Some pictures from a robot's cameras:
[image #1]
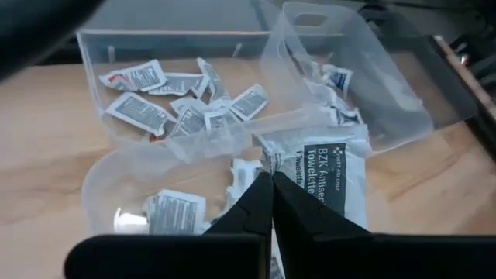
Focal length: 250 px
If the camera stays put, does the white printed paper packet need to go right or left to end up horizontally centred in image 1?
Right.
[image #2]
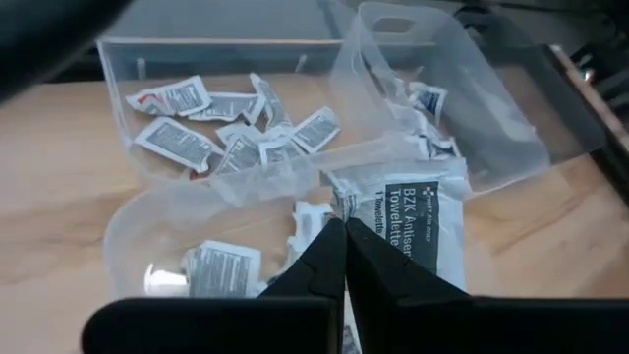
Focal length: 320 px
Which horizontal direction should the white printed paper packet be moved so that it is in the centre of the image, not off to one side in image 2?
Right.
